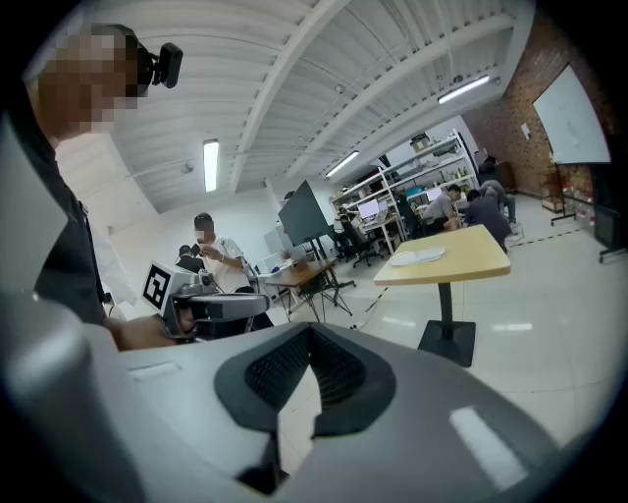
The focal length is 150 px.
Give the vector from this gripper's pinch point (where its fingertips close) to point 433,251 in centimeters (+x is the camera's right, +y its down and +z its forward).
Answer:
(67.6, -4.2, 59.3)

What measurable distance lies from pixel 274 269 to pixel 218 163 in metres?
2.108

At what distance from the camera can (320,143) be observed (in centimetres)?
262.3

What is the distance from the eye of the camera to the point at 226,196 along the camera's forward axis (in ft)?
9.608

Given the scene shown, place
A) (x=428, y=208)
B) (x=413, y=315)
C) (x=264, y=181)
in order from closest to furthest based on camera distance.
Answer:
(x=413, y=315) < (x=428, y=208) < (x=264, y=181)

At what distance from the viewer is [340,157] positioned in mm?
3902

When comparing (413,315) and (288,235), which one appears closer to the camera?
(413,315)

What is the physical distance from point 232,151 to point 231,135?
0.383 metres

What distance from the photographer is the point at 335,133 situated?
237.6 centimetres

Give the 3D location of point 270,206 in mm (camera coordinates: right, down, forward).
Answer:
(-1069, -1040, 3490)

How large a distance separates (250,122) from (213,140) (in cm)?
60.9

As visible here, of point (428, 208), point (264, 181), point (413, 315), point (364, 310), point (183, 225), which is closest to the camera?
point (413, 315)

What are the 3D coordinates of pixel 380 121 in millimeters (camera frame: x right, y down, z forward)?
(1524, -2935, 2607)

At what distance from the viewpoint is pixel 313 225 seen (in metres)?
1.927

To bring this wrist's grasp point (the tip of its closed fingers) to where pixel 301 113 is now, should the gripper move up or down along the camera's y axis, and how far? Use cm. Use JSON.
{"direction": "up", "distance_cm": 218.1}

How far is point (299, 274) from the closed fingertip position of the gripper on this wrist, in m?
1.476

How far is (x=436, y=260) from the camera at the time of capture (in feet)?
1.936

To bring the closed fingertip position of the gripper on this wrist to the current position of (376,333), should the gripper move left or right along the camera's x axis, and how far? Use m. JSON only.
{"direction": "right", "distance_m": 0.592}

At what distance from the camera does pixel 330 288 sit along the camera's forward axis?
2.681m

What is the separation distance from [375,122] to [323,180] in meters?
2.414

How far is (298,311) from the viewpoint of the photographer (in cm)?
230.3

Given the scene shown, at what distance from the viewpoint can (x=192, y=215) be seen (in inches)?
97.41

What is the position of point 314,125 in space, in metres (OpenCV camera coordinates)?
(0.012, -2.250, 2.233)

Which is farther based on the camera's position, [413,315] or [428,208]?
[428,208]

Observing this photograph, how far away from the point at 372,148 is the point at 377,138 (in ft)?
1.579

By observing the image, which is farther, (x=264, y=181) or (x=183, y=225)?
(x=264, y=181)

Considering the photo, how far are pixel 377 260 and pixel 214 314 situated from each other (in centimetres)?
321.4
